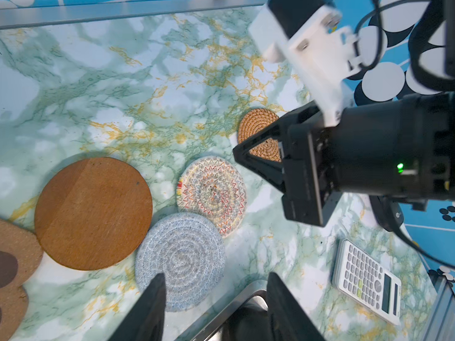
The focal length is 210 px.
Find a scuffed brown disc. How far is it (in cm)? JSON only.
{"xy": [93, 218], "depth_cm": 22.1}
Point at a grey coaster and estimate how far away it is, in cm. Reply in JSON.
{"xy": [182, 251], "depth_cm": 25.8}
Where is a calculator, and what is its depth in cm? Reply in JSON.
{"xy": [362, 278], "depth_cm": 36.5}
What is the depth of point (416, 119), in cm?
10.7
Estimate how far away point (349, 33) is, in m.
0.140
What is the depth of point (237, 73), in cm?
35.9
